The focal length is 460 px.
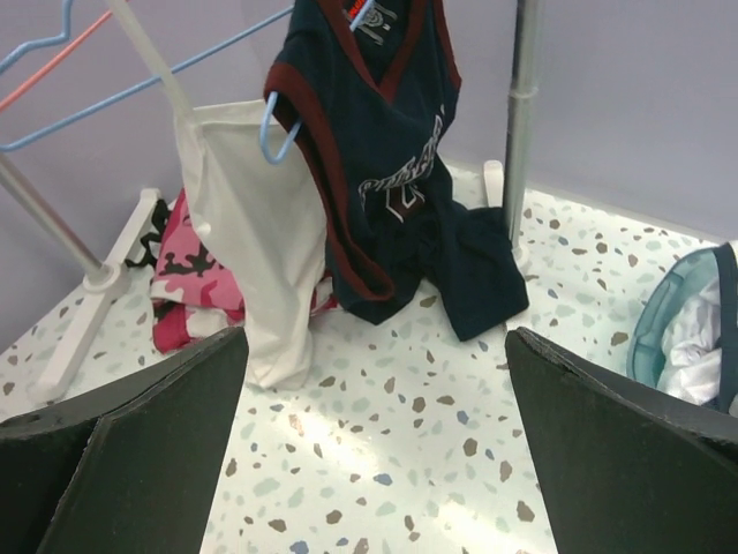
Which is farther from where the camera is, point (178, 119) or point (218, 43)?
point (218, 43)

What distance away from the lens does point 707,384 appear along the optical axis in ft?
1.436

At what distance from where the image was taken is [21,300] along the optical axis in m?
0.655

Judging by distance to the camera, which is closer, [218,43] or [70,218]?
[70,218]

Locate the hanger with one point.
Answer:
(188,62)

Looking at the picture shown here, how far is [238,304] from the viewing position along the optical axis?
1.902ft

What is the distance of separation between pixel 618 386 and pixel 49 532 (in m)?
0.102

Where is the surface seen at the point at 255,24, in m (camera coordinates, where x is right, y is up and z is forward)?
(-0.217, 0.458, 0.794)

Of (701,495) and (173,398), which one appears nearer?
(701,495)

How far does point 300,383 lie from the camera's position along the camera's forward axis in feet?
1.765

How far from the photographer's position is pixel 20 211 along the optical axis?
612 millimetres

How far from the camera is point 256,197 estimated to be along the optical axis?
40.7 centimetres

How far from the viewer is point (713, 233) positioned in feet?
1.983

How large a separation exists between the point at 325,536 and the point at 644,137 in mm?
600

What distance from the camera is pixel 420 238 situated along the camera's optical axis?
0.558 meters

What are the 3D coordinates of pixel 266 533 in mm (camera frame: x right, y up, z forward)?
(-111, -250, 450)

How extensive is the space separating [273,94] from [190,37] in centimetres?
60.8

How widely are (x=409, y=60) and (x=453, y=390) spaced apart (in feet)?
1.141
